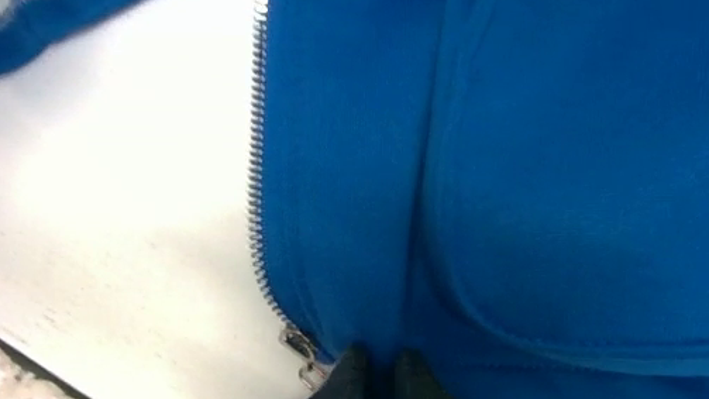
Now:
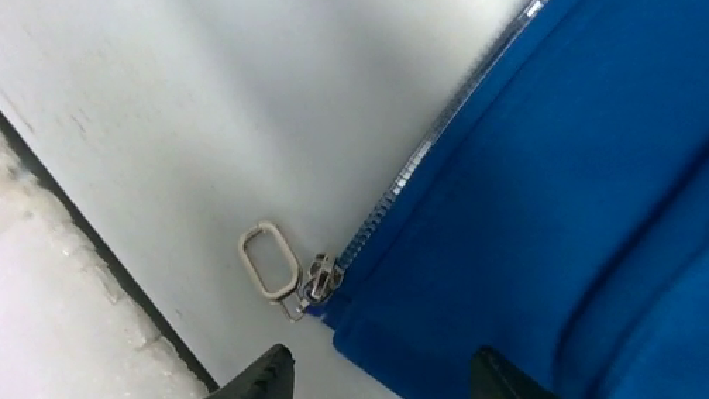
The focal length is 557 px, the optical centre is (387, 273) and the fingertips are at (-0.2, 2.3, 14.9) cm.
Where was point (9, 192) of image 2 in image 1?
[15, 392]
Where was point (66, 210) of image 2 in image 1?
[58, 387]
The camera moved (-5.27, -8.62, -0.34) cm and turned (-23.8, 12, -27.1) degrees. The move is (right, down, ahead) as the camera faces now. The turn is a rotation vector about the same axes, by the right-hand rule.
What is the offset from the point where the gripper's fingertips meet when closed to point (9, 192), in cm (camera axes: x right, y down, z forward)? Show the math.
Same point in image 1: (15, 392)
Lens distortion: small
With the camera's turn undone = (15, 392) rotated by (23.8, -12, 27.1) degrees = (-177, -105)
Parallax in y = -105 - 192 = -297 px
Pixels from centre = -105 - 273 = -378 px
Depth = (focal length * move down - pixels from centre * move ahead) / parallax = (557 * (-8.62) - (-378) * (-0.34)) / (-297) = (-4801.34 - 128.52) / (-297) = -4929.86 / (-297) = 16.6 cm
Right of the camera = (x - centre x) * depth / focal length = (9 - 387) * 16.6 / 557 = -11.3 cm
Down from the camera = (y - centre y) * depth / focal length = (192 - 273) * 16.6 / 557 = -2.4 cm
From the fingertips = (right, down, depth) - fingertips = (-11.3, -2.4, 16.6) - (-0.2, 2.3, 14.9) = (-11.1, -4.7, 1.7) cm
Would closing now pinch that exact spot? no
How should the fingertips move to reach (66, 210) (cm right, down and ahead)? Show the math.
Same point in image 1: (58, 387)
Lens distortion: small
With the camera's turn undone = (58, 387) rotated by (23.8, -12, 27.1) degrees = (-113, -79)
Parallax in y = -79 - 210 = -289 px
Pixels from centre = -79 - 273 = -352 px
Depth = (focal length * move down - pixels from centre * move ahead) / parallax = (557 * (-8.62) - (-352) * (-0.34)) / (-289) = (-4801.34 - 119.68) / (-289) = -4921.02 / (-289) = 17.0 cm
Right of the camera = (x - centre x) * depth / focal length = (66 - 387) * 17.0 / 557 = -9.8 cm
Down from the camera = (y - centre y) * depth / focal length = (210 - 273) * 17.0 / 557 = -1.9 cm
From the fingertips = (right, down, depth) - fingertips = (-9.8, -1.9, 17.0) - (-0.2, 2.3, 14.9) = (-9.6, -4.2, 2.1) cm
Would closing now pinch that exact spot? no
